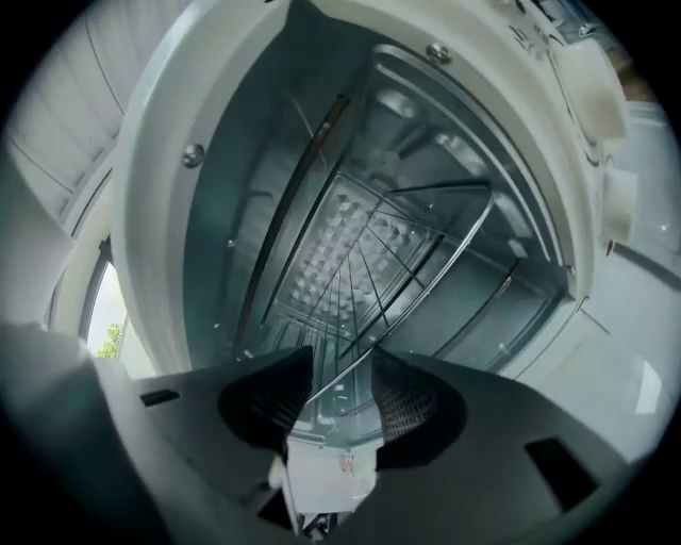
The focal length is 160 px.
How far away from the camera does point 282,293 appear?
33.0 centimetres

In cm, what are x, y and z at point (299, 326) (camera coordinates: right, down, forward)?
(-8.9, 13.0, 34.2)

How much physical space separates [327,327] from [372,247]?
0.211 m

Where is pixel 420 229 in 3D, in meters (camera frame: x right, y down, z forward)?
(0.148, -0.070, 0.270)

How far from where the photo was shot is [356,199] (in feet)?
0.854

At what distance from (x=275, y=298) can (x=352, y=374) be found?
0.227m

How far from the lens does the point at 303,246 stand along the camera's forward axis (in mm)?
292

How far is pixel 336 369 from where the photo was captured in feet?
0.954

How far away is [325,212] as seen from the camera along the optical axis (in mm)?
268

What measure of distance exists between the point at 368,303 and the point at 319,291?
0.106 m

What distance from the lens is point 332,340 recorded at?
36.0cm

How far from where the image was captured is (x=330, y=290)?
32.9cm

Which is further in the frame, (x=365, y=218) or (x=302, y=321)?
(x=302, y=321)

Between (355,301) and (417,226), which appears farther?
(355,301)

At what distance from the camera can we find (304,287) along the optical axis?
0.326 metres

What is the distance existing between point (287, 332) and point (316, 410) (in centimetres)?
16.1

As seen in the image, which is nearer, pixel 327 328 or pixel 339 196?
pixel 339 196

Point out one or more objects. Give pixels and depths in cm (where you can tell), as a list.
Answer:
- wire rack [420, 296]
- baking tray [325, 250]: 29.5 cm
